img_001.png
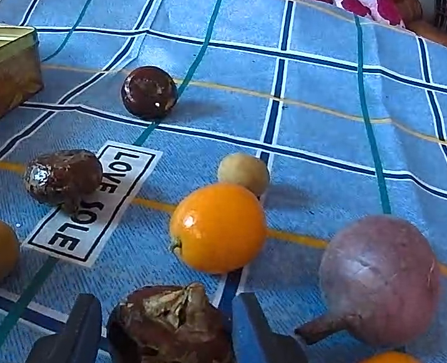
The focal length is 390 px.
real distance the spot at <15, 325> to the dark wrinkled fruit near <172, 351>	6.8 cm
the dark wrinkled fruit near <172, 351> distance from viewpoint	10.4 cm
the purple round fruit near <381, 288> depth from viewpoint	11.9 cm
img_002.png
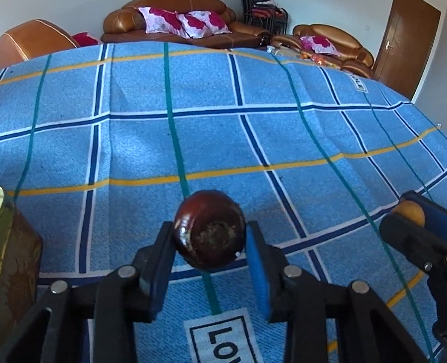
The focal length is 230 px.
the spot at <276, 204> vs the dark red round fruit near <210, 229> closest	The dark red round fruit near <210, 229>
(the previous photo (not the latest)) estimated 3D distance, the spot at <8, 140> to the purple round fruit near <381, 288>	22.9 cm
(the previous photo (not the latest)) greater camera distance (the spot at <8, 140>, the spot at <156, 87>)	The spot at <156, 87>
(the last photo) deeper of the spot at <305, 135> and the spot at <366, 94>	The spot at <366, 94>
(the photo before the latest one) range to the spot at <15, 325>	12.4 cm
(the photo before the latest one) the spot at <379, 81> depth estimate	34.2 cm
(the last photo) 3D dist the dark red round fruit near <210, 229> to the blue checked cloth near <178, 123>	14.3 cm
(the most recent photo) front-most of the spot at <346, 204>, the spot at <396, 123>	The spot at <346, 204>
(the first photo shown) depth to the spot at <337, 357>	13.4 cm
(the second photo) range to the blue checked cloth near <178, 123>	21.9 cm
